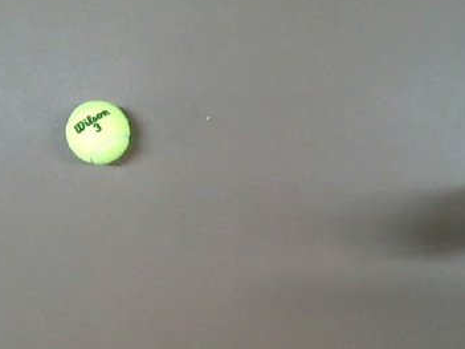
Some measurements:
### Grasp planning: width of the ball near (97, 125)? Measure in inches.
Somewhere near 2.7in.

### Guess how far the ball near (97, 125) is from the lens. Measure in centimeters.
The depth is 54.0cm.

